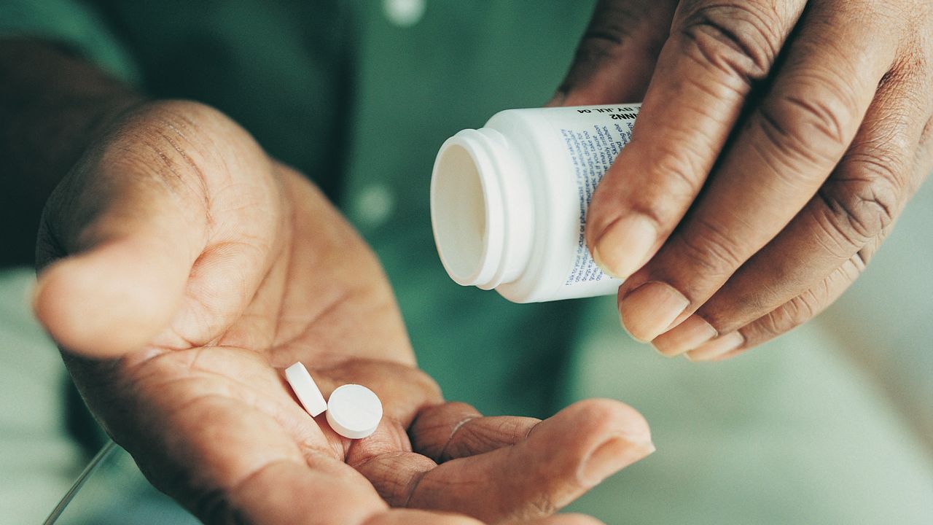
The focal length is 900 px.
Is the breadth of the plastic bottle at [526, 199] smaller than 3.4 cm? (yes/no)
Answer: No.
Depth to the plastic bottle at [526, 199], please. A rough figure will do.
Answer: The depth is 9 in.
